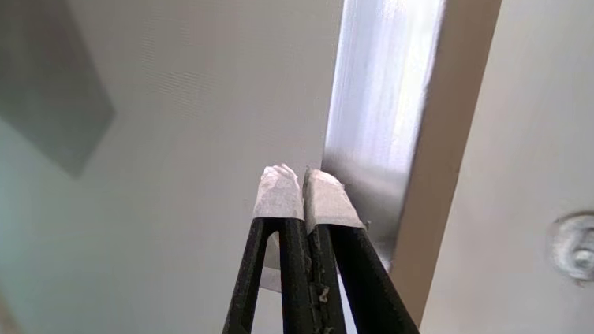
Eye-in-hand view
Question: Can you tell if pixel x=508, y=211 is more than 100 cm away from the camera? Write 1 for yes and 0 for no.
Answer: 0

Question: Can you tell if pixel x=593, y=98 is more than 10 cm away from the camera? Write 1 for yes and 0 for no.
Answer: 1

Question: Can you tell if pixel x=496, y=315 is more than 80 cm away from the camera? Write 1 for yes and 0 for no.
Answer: 0

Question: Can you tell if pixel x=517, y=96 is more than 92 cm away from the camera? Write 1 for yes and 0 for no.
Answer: 0

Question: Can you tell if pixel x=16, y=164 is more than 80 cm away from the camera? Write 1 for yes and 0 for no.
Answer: 0

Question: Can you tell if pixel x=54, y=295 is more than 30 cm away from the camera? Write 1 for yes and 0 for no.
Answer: 1

